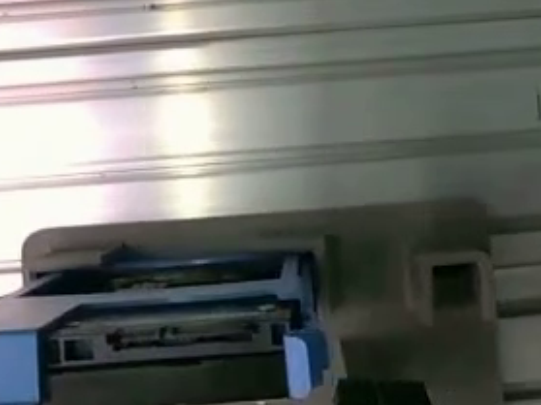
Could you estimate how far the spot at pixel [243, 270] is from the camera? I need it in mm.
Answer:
around 314mm
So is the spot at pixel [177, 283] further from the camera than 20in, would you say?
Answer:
no
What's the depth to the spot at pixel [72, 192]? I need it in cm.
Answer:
around 37.4cm
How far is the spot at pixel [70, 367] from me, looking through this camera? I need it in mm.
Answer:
around 218mm
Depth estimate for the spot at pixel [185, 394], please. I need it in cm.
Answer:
around 21.6cm
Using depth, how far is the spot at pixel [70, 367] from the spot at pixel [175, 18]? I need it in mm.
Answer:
around 198mm
